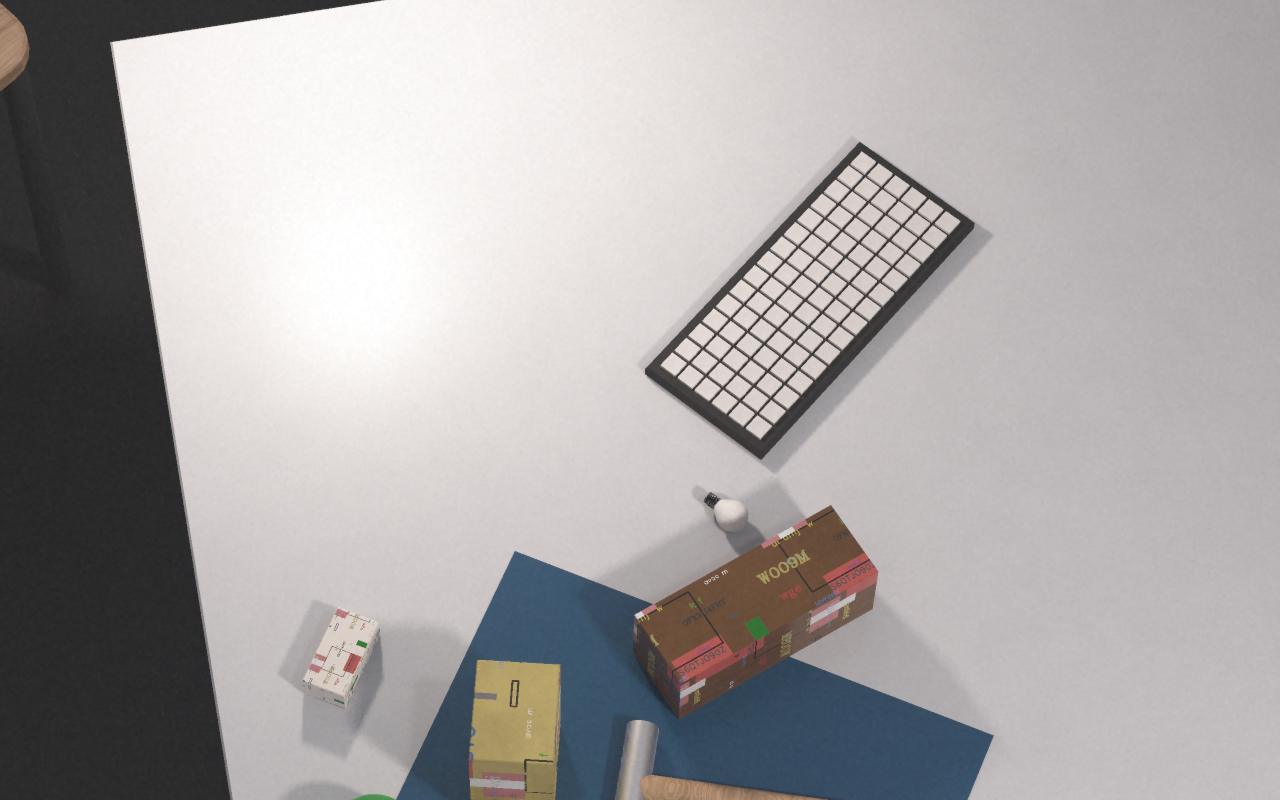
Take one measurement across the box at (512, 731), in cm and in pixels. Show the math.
Actual size ≈ 7.0 cm
Edge pixels: (471, 729), (559, 734)
Size in pixels = sqrt((559 - 471)^2 + (734 - 729)^2) = 88 px
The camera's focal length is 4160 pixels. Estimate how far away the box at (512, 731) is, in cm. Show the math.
Depth = focal length * actual size / size in pixels = 4160 * 7.0 / 88 = 330.9 cm
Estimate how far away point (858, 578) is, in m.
3.453
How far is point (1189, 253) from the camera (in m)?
3.690
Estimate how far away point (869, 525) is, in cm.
356.1
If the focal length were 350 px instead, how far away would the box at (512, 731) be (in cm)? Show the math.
Depth = focal length * actual size / size in pixels = 350 * 7.0 / 88 = 27.8 cm
